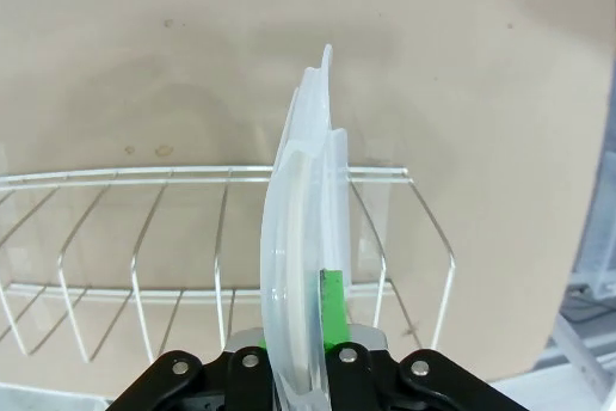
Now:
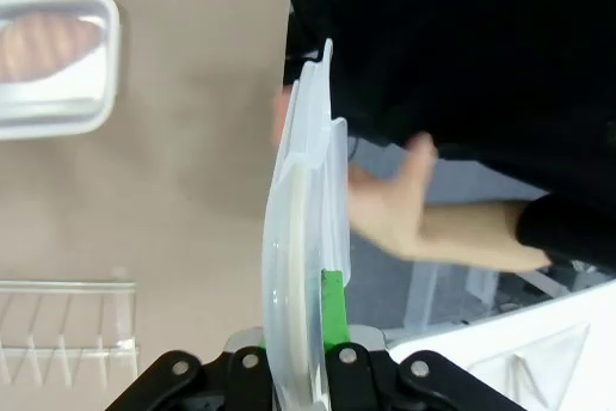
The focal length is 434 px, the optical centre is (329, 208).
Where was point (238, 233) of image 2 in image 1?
[571, 87]
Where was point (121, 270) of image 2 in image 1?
[378, 143]
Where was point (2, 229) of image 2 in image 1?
[145, 74]
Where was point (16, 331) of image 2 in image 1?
[159, 264]
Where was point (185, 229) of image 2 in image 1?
[496, 73]
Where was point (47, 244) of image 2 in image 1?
[234, 95]
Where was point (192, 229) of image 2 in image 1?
[507, 74]
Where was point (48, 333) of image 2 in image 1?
[222, 266]
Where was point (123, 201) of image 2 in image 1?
[392, 14]
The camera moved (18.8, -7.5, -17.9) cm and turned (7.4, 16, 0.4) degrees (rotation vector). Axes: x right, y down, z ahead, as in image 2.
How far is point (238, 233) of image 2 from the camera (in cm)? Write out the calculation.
Match in image 1: (571, 87)
Lens distortion: too large to triangulate
Depth by eye ≈ 47.8 cm
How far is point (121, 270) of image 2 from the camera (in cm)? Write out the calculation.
Match in image 1: (378, 143)
Lens distortion: too large to triangulate
Depth by eye ≈ 44.2 cm
